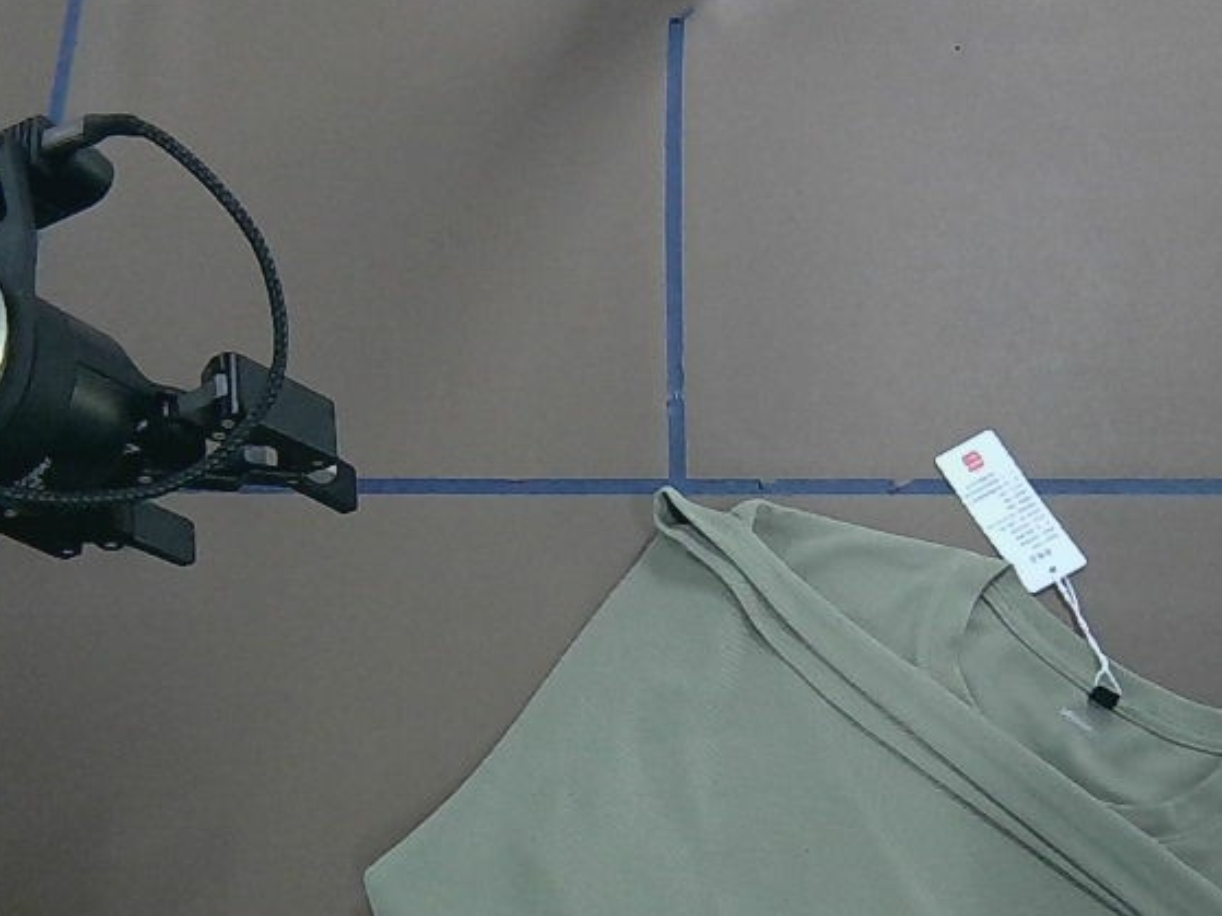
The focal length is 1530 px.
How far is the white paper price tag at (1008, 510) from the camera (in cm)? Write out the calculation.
Physical size: about 10.3 cm
Edges: (958, 439), (1059, 581)
Size in pixels = sqrt((1059 - 958)^2 + (581 - 439)^2) = 174 px
Depth = focal length * physical size / size in pixels = 1530 * 10.3 / 174 = 90.6 cm
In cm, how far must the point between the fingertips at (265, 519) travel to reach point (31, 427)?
16.0
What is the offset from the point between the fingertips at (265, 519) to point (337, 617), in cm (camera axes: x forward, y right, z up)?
17.9, -1.1, -3.8
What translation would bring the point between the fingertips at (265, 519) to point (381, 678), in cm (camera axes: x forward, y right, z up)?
17.1, 1.5, -7.3
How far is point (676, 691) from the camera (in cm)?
83.7
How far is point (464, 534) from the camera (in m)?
0.89
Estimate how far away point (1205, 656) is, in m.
0.86
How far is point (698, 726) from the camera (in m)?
0.83
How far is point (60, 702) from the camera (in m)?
0.85
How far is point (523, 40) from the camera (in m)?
1.02
